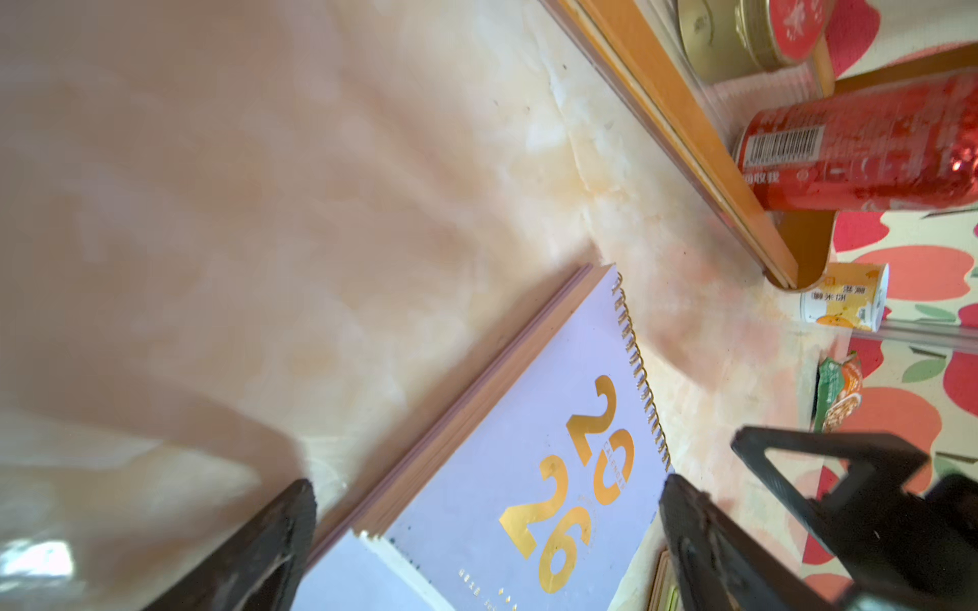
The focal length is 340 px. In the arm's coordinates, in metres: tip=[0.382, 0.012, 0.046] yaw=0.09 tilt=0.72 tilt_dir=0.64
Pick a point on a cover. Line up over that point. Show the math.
Cover: at (476, 503)
Where the gripper would land: (446, 458)
Gap right in the picture ≈ 0.011 m
Gap up in the picture ≈ -0.020 m
Picture right, in the arm's axes = (cos(yaw), sin(yaw)) = (cos(0.09), sin(0.09)) = (0.996, 0.090)
Picture up, in the arm's axes = (-sin(yaw), cos(yaw)) = (-0.090, 0.996)
Move = gap right × picture right + gap up × picture up = 0.011 × (0.996, 0.090) + (-0.020) × (-0.090, 0.996) = (0.013, -0.019) m
New position = tip + move = (0.382, 0.012) + (0.013, -0.019) = (0.395, -0.007) m
Length of the move = √(0.013² + (-0.019)²) = 0.023 m
Lined up already (within 0.02 m)? 0.023 ≥ 0.02, so no
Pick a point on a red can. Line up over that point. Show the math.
Red can: at (858, 148)
Where the gripper would land: (446, 458)
Gap right in the picture ≈ 0.229 m
Gap up in the picture ≈ 0.114 m
Picture right, in the arm's axes = (cos(yaw), sin(yaw)) = (cos(0.09), sin(0.09)) = (0.996, 0.090)
Picture up, in the arm's axes = (-sin(yaw), cos(yaw)) = (-0.090, 0.996)
Move = gap right × picture right + gap up × picture up = 0.229 × (0.996, 0.090) + 0.114 × (-0.090, 0.996) = (0.218, 0.134) m
New position = tip + move = (0.382, 0.012) + (0.218, 0.134) = (0.600, 0.146) m
Length of the move = √(0.218² + 0.134²) = 0.256 m
Lined up already (within 0.02 m)? 0.256 ≥ 0.02, so no
